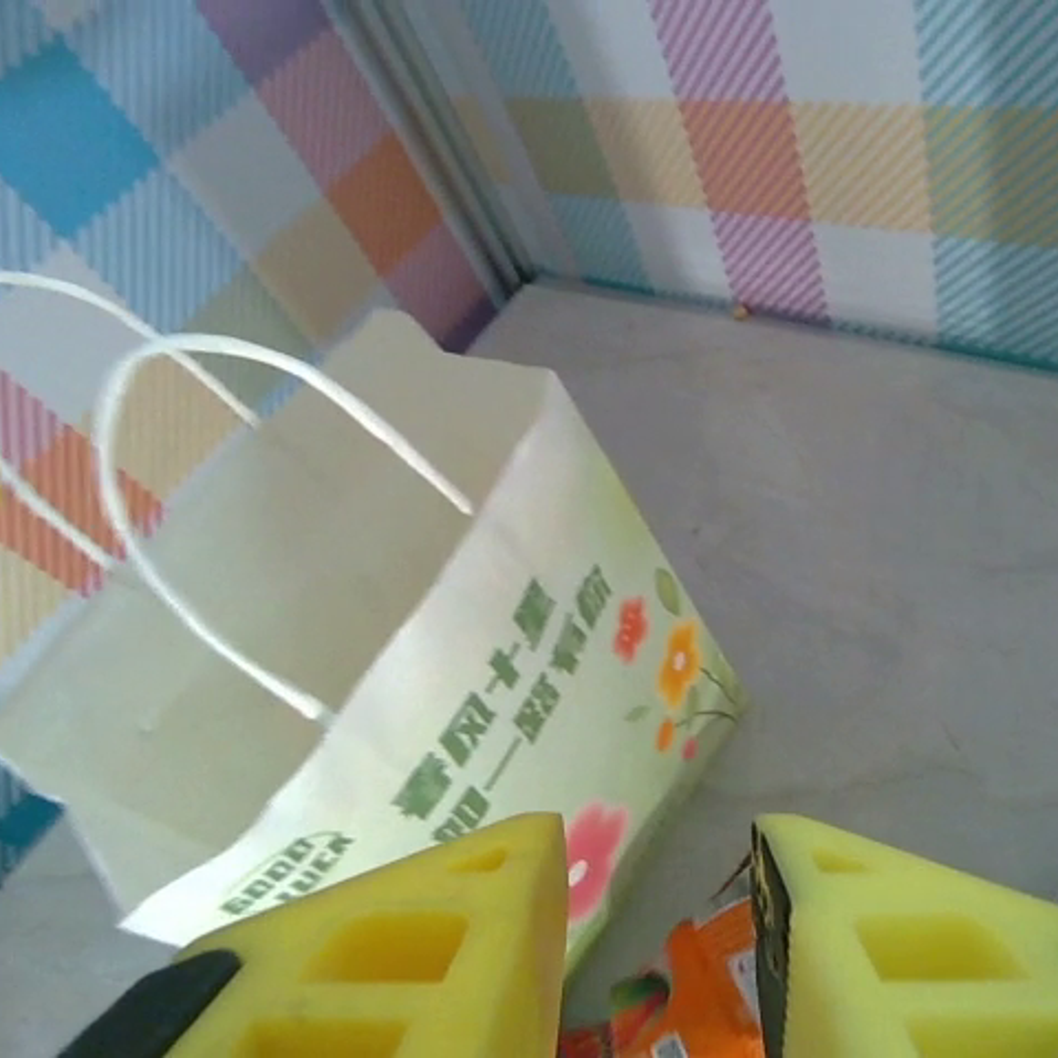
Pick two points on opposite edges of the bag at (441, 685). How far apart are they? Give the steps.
Physical size ≈ 27.4 cm
Edge pixels: (118, 568), (692, 777)
Size in pixels = √((692 - 118)² + (777 - 568)²) = 611 px
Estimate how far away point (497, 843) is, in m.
0.08
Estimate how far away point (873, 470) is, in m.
0.56
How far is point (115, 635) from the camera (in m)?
0.31
